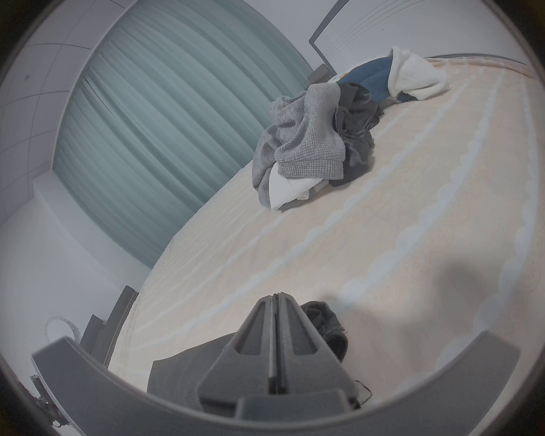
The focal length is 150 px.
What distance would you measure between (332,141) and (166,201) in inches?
72.14

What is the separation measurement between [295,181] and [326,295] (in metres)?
0.139

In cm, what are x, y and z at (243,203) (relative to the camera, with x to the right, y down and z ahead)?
(-8.3, -4.2, 42.8)

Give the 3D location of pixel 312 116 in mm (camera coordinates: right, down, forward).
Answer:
(48, -122, 160)

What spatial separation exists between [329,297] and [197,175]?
63.04 inches

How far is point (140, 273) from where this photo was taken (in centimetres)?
181.4

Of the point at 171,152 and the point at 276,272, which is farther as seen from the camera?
the point at 171,152

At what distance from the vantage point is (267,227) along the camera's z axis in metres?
0.243

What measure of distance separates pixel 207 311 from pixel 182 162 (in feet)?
5.057

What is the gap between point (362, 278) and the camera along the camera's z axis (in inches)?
3.89

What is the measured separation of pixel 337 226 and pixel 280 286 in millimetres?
83

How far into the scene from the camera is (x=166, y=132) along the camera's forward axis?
1.145 m

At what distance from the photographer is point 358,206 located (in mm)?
146

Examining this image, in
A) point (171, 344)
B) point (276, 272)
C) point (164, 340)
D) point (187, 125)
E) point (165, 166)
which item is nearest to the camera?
point (276, 272)

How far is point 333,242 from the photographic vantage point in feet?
0.459

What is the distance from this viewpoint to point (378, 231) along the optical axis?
4.44 inches

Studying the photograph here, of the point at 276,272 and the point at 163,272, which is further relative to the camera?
the point at 163,272

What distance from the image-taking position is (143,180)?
1.336 meters

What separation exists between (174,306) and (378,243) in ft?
1.302

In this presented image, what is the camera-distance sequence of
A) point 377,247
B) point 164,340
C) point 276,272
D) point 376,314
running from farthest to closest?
point 164,340 > point 276,272 > point 377,247 > point 376,314

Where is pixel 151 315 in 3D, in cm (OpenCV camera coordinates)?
(-37.5, 30.1, 34.2)

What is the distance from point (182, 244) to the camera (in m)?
0.666

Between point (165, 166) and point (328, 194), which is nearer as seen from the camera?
point (328, 194)
